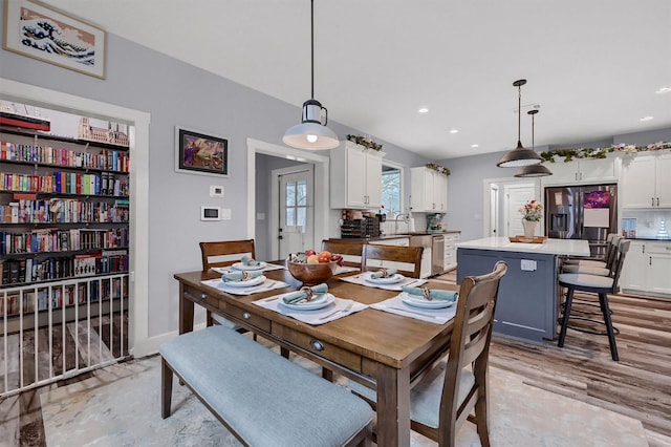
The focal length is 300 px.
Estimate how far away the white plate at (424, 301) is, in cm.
127.1
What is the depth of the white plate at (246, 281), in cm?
160.8
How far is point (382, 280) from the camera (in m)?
1.757
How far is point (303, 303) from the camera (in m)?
1.233
